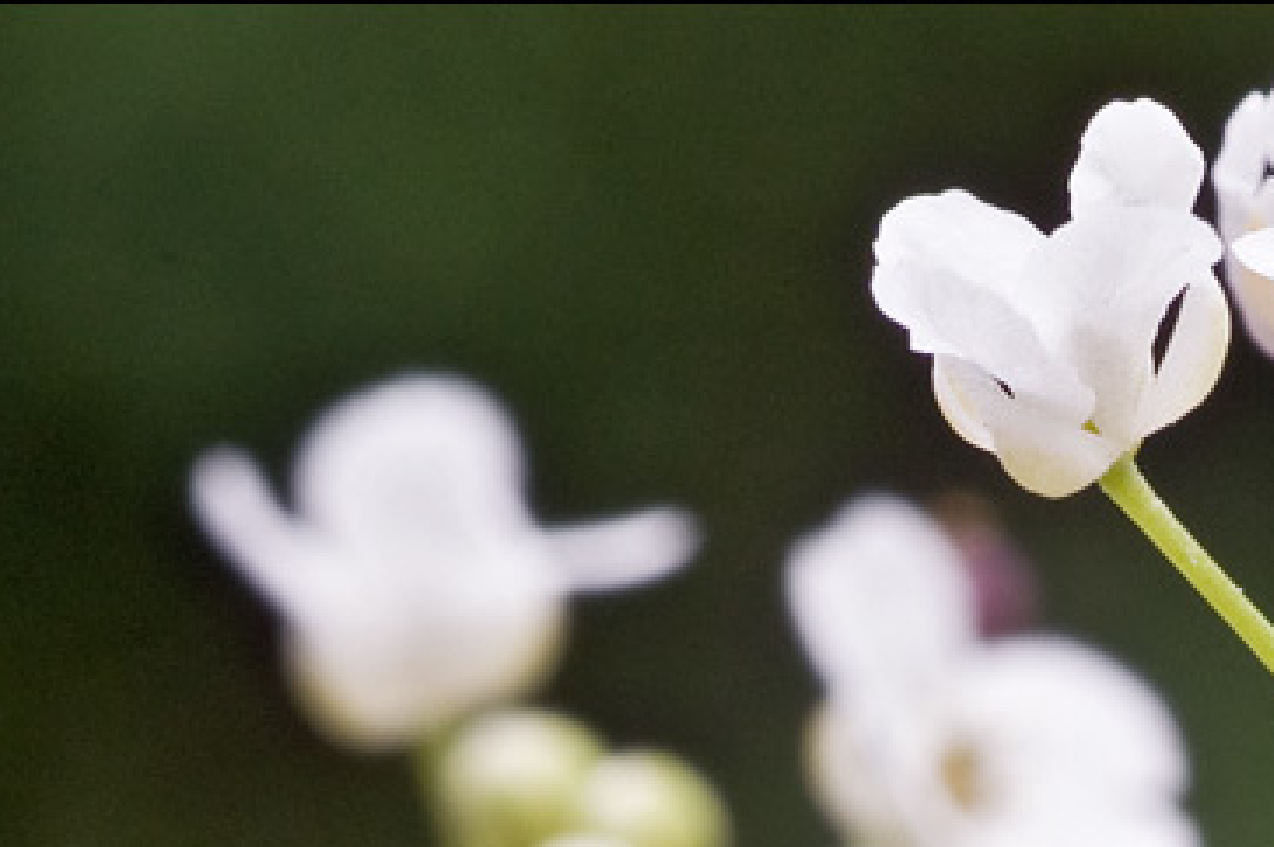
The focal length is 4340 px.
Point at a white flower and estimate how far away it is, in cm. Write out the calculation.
Location: (418, 558)
Opposite edges: (204, 526), (687, 558)
Apparent span = √((687 - 204)² + (558 - 526)²) = 484 px
Physical span ≈ 1.2 cm
Distance from the camera = focal length · physical span / apparent span = 4340 · 1.2 / 484 = 10.8 cm
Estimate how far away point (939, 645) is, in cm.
10.6
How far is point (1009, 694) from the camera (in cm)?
10.9
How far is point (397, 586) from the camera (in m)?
0.107
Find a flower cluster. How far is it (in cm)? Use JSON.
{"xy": [981, 729], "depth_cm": 10.7}
